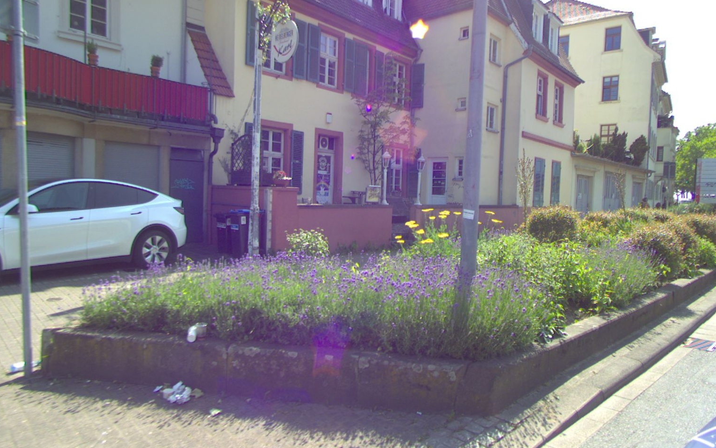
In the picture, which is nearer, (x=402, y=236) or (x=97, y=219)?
(x=402, y=236)

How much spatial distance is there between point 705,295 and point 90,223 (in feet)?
32.6

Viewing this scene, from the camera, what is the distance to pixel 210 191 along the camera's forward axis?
467 inches

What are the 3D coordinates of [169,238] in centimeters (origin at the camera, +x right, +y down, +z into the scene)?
(-363, 27, 880)

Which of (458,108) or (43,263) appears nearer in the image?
(43,263)

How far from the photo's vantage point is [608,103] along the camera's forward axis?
35.4 meters

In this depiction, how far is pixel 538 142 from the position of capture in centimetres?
2009

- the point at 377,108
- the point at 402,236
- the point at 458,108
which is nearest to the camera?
the point at 402,236

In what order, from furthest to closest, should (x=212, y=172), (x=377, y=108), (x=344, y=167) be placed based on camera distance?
(x=344, y=167)
(x=377, y=108)
(x=212, y=172)

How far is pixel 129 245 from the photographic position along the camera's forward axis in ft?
26.8

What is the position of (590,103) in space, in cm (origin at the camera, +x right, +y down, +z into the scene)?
(1746, -878, 3606)

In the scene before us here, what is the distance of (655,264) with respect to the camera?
666cm

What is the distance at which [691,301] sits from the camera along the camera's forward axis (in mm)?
7145

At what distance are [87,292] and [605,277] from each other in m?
6.83

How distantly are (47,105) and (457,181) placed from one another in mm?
13237

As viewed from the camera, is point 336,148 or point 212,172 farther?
point 336,148

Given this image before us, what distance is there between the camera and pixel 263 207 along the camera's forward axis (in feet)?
34.4

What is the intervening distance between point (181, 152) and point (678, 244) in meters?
10.6

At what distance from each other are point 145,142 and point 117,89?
1.28 metres

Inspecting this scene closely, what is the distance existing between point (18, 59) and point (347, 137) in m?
12.7

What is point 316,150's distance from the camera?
1478 centimetres

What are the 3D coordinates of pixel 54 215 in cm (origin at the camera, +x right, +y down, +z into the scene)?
(-481, -12, 717)

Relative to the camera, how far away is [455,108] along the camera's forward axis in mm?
17514
